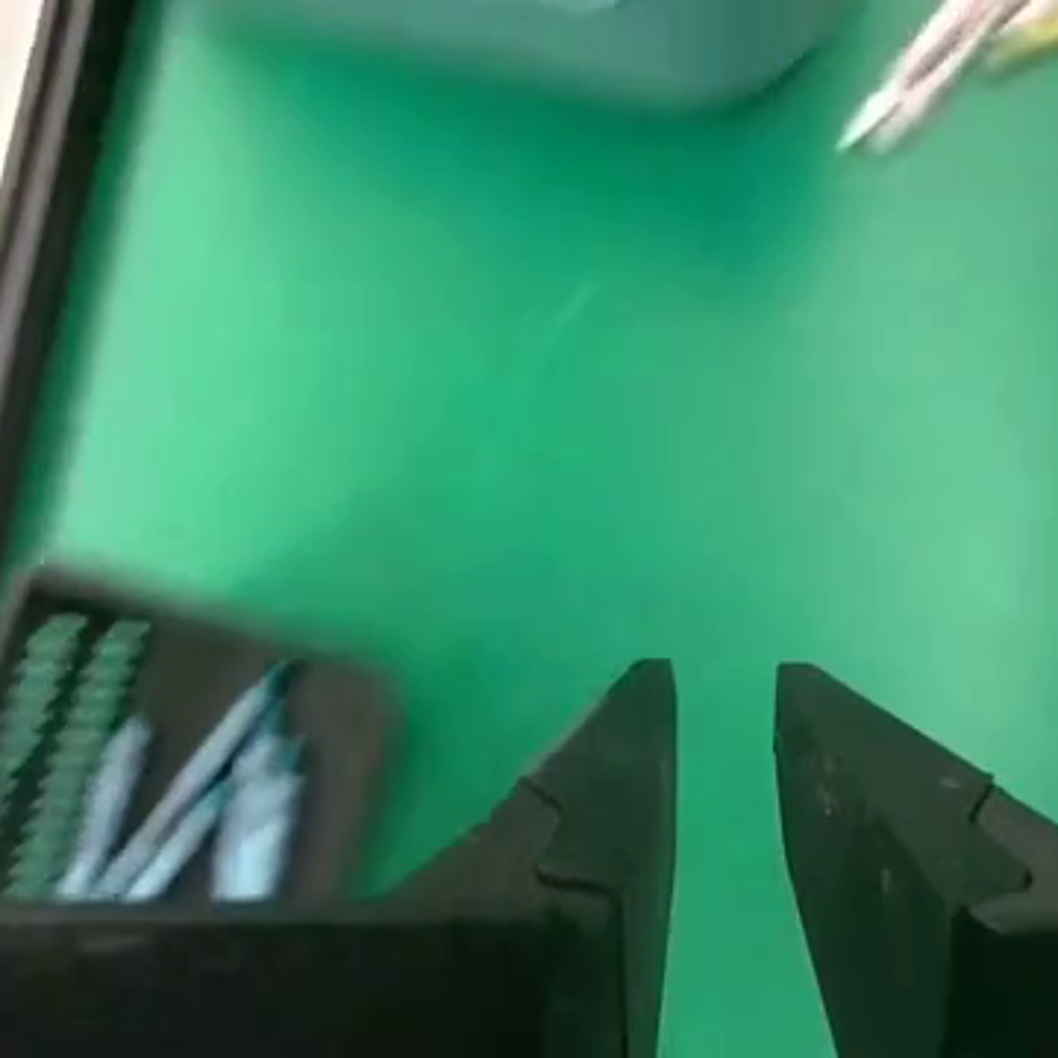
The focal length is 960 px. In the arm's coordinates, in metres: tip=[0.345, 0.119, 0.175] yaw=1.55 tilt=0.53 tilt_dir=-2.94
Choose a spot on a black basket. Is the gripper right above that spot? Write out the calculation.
Black basket: at (133, 768)
Where the gripper would land: (754, 698)
Offset right in the image ≈ -0.191 m
Offset up in the image ≈ -0.021 m
Image right, in the arm's axes = (cos(yaw), sin(yaw)) = (cos(1.55), sin(1.55)) = (0.021, 1.000)
Image up, in the arm's axes = (-sin(yaw), cos(yaw)) = (-1.000, 0.021)
Move = offset right * image right + offset up * image up = -0.191 * (0.021, 1.000) + (-0.021) * (-1.000, 0.021) = (0.017, -0.191) m
Goal = tip + move = (0.345, 0.119) + (0.017, -0.191) = (0.362, -0.072) m
Distance to move = sqrt(0.017^2 + (-0.191)^2) = 0.192 m
Lined up (within 0.02 m)? 0.192 >= 0.02, so no
